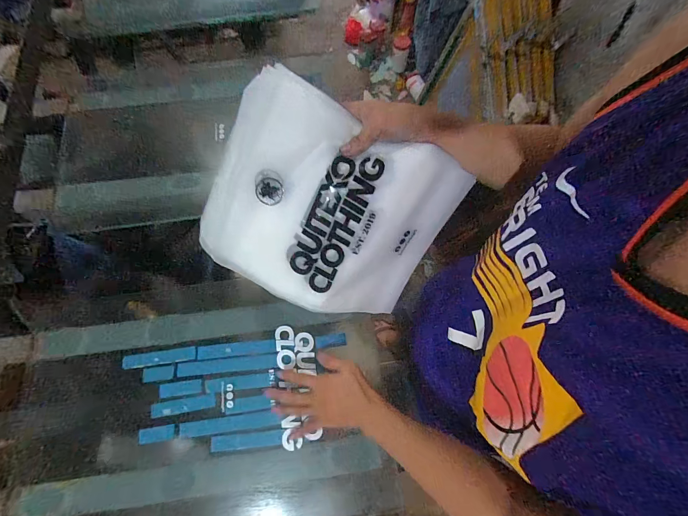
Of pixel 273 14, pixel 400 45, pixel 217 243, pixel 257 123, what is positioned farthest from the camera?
pixel 400 45

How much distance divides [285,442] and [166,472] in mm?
196

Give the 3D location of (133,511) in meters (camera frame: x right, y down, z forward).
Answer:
(-0.328, 0.394, 0.487)

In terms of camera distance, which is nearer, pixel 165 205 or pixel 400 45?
pixel 165 205

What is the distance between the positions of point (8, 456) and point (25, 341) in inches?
7.25

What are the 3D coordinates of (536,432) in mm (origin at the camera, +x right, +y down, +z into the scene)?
(144, 130, 233)

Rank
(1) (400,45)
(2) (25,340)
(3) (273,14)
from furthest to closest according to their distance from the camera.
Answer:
(1) (400,45) → (3) (273,14) → (2) (25,340)

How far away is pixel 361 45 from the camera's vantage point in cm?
183.1

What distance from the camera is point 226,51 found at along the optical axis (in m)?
0.96

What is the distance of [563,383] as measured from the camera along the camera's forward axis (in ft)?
0.72

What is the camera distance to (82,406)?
0.54 meters

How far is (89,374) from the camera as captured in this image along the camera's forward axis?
0.55m

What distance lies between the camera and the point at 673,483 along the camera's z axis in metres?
0.16

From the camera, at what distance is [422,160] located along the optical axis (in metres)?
0.39

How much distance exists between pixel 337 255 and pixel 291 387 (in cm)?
26.4

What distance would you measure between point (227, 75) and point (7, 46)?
2.028 feet

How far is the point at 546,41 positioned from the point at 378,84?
1.06 meters

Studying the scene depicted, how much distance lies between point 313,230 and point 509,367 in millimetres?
269

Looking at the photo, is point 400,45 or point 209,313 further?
point 400,45

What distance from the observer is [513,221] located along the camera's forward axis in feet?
1.07

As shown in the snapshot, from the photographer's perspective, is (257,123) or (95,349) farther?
(95,349)

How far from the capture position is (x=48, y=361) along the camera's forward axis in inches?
21.74

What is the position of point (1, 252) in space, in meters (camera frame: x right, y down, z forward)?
(-0.657, -0.010, 0.600)
